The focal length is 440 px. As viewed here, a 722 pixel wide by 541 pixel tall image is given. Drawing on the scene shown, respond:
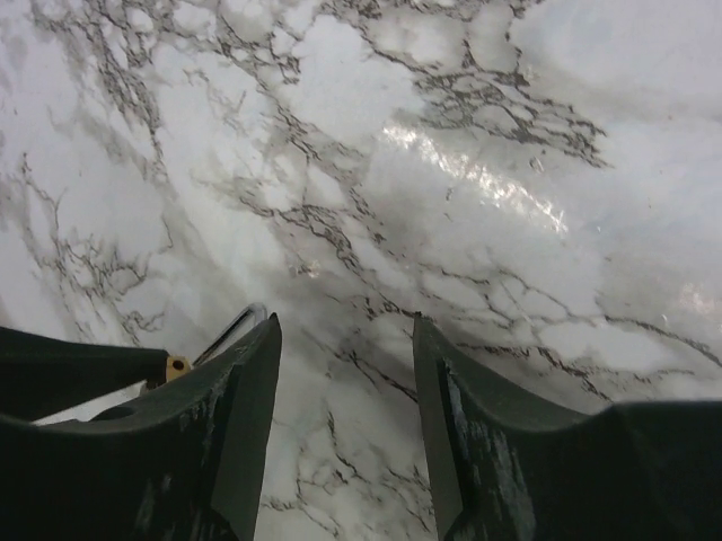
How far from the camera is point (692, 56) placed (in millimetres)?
122

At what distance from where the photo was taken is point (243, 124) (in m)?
0.200

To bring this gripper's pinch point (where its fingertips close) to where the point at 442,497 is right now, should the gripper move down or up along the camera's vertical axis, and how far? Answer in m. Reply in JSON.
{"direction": "down", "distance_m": 0.031}

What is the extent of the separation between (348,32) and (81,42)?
187mm

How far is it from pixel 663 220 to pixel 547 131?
0.142 feet

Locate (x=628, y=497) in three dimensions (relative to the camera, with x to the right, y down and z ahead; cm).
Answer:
(2.1, 1.8, 3.5)

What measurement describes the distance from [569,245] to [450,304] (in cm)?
4.3

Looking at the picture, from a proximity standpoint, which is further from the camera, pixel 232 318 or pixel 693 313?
pixel 232 318

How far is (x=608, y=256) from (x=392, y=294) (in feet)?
0.239

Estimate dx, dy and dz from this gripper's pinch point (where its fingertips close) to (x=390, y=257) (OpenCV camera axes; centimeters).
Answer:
(1.6, -2.5, 1.7)

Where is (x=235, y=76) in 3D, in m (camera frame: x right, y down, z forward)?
(-0.059, -0.090, 0.202)

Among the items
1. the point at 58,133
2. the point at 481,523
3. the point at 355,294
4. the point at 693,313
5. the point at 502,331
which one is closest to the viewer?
the point at 481,523

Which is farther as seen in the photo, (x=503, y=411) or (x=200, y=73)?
(x=200, y=73)

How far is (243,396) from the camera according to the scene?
0.103 meters

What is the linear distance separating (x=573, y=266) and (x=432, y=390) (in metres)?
0.064

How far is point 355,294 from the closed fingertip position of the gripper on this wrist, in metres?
0.027

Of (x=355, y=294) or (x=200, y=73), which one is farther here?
(x=200, y=73)

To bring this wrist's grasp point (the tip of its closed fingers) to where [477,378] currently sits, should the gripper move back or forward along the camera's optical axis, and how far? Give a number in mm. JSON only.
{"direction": "back", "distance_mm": 56}

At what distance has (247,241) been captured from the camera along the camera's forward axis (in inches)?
7.86

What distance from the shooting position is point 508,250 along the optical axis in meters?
0.146

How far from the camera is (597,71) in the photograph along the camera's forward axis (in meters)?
0.133

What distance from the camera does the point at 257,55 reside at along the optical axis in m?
0.196

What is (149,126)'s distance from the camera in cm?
23.1

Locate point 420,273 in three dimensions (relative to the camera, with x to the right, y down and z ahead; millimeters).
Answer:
(20, 0, 161)

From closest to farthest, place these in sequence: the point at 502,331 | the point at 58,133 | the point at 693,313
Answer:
the point at 693,313 < the point at 502,331 < the point at 58,133

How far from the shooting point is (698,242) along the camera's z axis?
0.122 metres

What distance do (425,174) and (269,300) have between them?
0.285 feet
